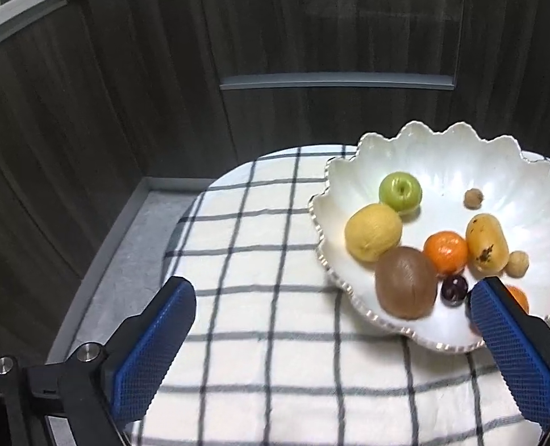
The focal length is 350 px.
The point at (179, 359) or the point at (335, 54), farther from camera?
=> The point at (335, 54)
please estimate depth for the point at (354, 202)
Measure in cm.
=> About 37.9 centimeters
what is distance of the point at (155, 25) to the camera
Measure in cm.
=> About 75.1 centimeters
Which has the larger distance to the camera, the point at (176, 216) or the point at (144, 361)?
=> The point at (176, 216)
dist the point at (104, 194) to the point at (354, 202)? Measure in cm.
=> About 88.0 centimeters
